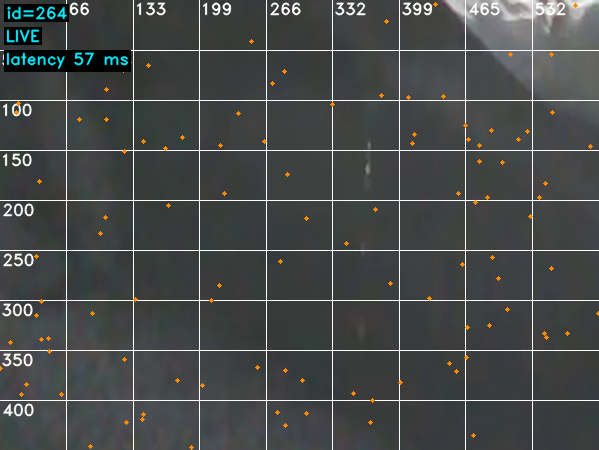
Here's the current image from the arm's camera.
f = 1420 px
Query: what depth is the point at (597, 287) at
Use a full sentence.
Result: Along the camera's viewing axis, the point at (597, 287) is 11.7 inches out.
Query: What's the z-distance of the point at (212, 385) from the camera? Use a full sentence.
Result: From where the picture was taken, the point at (212, 385) is about 10.7 inches away.
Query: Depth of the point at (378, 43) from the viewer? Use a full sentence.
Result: The photo places the point at (378, 43) at a depth of 10.8 inches.
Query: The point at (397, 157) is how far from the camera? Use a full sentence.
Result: From the lens, the point at (397, 157) is about 10.9 inches away.
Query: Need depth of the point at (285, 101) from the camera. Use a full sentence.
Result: The z-distance from the camera to the point at (285, 101) is 10.6 inches.
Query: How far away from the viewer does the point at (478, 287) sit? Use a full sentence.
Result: Judging by eye, the point at (478, 287) is 11.3 inches from the camera.
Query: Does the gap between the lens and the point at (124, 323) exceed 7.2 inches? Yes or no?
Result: Yes
